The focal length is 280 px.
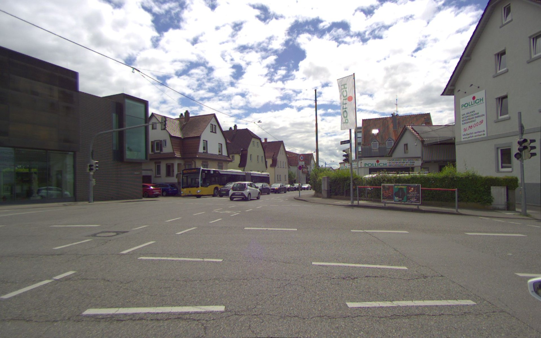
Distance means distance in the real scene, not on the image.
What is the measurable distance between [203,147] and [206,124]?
3251mm

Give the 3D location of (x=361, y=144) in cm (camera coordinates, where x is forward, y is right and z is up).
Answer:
(5092, 1636, 465)

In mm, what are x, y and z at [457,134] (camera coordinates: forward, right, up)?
(21213, 14109, 2663)

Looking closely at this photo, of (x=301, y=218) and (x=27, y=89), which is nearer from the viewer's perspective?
(x=301, y=218)

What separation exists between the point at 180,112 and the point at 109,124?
700 inches

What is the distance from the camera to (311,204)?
15671mm

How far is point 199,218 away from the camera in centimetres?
970

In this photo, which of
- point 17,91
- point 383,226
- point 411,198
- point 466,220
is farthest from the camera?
point 17,91

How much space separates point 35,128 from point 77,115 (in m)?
3.36

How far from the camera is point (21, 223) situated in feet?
27.6

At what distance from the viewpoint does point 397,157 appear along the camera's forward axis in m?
26.0

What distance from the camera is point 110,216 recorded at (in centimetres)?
1017

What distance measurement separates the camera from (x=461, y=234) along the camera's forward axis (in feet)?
22.8

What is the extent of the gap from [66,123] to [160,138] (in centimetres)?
1473

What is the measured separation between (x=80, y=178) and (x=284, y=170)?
49.6 meters

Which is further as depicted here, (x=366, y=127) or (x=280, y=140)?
(x=280, y=140)

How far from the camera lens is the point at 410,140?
27.4 metres

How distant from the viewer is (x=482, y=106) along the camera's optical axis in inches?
742

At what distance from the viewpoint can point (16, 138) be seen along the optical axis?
60.7ft

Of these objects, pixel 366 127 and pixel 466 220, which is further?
pixel 366 127

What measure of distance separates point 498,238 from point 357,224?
335cm

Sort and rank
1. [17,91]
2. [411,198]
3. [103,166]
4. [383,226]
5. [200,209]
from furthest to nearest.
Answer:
1. [103,166]
2. [17,91]
3. [411,198]
4. [200,209]
5. [383,226]

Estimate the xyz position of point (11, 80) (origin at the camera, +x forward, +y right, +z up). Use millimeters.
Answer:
(18208, -17154, 5709)
